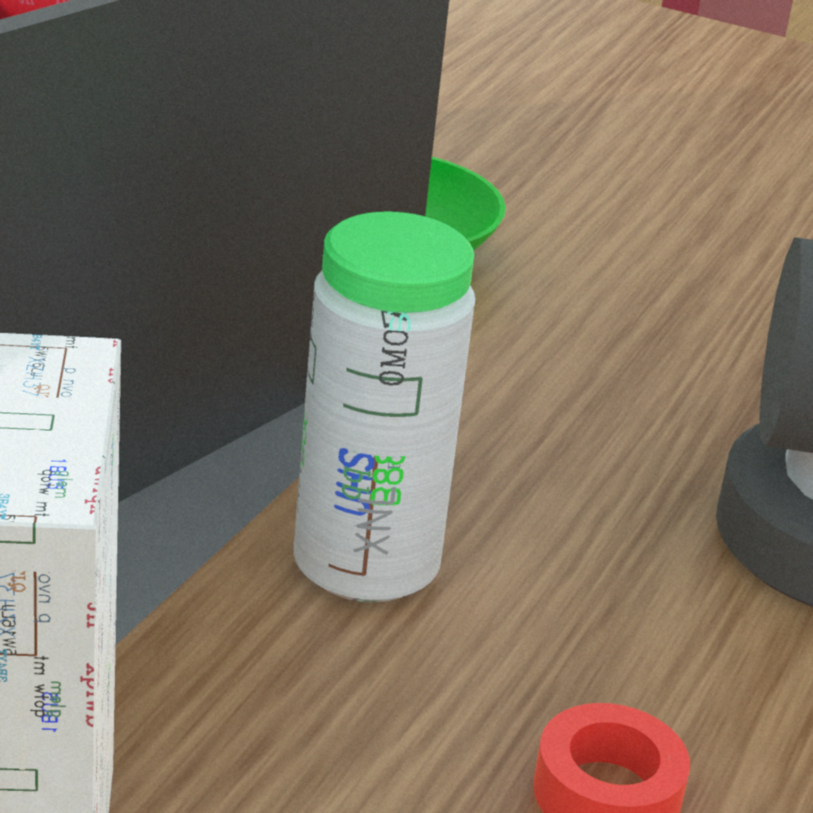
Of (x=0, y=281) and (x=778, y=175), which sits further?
(x=778, y=175)

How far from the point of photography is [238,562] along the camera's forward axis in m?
0.760

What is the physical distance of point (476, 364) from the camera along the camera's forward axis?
913mm

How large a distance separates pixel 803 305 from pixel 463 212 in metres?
0.330

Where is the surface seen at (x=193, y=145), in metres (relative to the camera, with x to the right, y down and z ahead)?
(-0.083, -0.102, 0.733)

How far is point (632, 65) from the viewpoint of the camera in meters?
1.277

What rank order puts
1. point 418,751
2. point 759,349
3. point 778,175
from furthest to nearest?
1. point 778,175
2. point 759,349
3. point 418,751

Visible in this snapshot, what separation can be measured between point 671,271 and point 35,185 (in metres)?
0.443

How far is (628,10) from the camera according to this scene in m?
1.372

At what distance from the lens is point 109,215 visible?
2.331 ft

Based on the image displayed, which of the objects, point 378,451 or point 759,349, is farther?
point 759,349

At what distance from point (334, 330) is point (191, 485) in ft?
0.487

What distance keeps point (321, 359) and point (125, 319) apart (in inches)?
3.68

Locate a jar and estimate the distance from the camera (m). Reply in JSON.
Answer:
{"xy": [383, 404], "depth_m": 0.690}

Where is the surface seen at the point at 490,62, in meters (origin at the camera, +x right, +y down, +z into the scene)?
(0.056, -0.230, 1.257)

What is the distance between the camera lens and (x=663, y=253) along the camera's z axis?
1037 millimetres

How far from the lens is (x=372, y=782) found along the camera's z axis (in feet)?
2.162

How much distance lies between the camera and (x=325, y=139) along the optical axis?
799 mm
